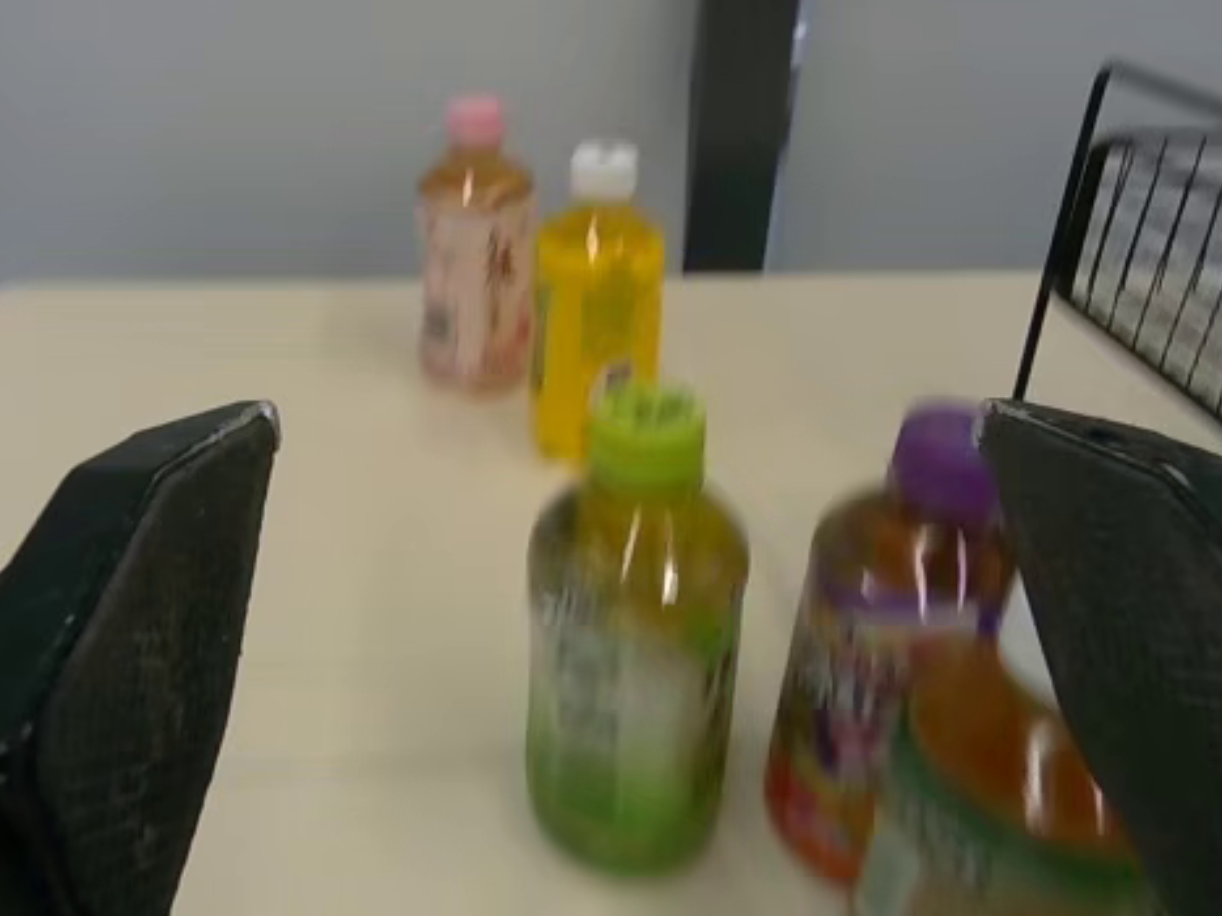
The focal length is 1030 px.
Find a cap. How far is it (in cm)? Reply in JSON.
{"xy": [605, 163], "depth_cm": 44.5}
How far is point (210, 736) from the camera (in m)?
0.081
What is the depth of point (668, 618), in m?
0.272
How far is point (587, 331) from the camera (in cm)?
46.1
